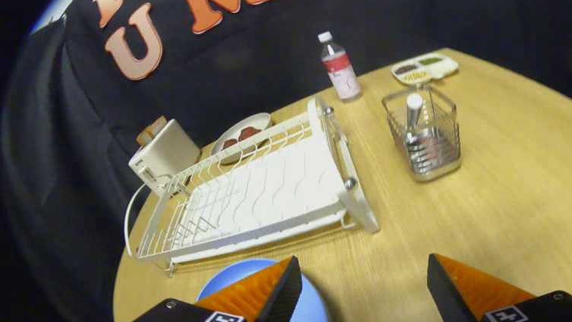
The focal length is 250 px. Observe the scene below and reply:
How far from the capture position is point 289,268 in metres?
0.13

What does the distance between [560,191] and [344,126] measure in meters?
0.40

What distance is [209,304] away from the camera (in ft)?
0.30

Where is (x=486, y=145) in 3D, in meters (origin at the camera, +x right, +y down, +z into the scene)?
(0.263, -0.024, 0.256)

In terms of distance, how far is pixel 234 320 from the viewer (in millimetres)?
73

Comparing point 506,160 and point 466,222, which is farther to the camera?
point 506,160

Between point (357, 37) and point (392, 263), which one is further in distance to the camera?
point (357, 37)

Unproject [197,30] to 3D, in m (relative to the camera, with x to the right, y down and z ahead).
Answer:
(-0.327, -0.469, 0.676)

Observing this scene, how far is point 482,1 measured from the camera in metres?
0.44

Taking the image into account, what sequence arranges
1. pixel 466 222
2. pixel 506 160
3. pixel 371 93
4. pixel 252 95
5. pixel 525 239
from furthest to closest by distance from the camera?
pixel 252 95 > pixel 371 93 > pixel 506 160 > pixel 466 222 > pixel 525 239

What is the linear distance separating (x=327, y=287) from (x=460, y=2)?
913 mm

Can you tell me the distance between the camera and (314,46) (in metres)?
0.69

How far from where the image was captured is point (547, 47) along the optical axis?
1.217 ft

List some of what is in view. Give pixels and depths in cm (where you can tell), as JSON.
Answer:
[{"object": "bottle", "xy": [339, 66], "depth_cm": 49.6}, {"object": "toaster", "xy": [163, 154], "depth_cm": 62.0}, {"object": "table", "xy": [536, 196], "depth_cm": 16.3}, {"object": "wire basket", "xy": [424, 138]}, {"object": "small tray", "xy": [425, 67], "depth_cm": 49.3}, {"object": "rack", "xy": [261, 188], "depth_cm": 44.6}]

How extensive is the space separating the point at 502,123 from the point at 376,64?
522 mm

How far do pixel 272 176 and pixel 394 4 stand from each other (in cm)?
66.6

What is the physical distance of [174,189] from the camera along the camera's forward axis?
0.52m

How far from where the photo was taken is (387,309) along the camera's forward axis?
178 mm
